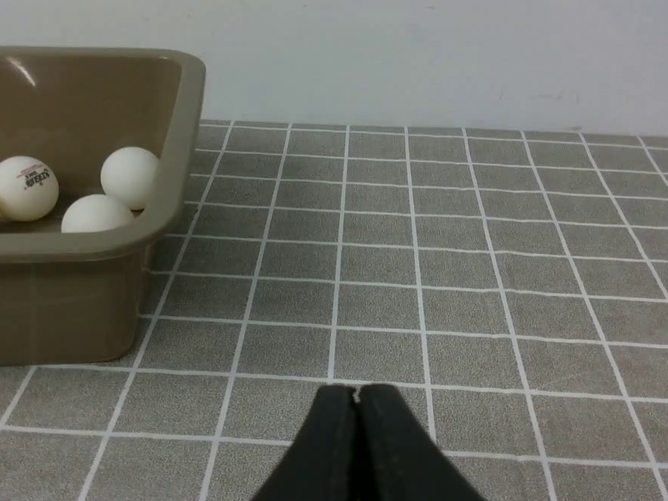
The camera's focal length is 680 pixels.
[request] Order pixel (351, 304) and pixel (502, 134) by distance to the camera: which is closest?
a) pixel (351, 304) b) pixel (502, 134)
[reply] a) pixel (351, 304)
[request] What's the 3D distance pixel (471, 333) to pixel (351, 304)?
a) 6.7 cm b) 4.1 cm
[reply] a) 6.7 cm
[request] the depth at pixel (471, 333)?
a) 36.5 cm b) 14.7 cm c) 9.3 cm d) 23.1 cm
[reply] a) 36.5 cm
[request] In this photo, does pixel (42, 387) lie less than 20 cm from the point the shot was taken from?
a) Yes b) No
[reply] b) No
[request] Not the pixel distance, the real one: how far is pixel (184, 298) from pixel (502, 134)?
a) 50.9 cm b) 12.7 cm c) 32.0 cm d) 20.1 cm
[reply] c) 32.0 cm
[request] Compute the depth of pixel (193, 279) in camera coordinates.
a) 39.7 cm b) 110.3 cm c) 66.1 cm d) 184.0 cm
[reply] a) 39.7 cm
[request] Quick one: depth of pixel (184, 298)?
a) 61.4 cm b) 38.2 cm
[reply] b) 38.2 cm
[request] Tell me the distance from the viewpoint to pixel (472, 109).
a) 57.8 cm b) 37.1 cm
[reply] a) 57.8 cm
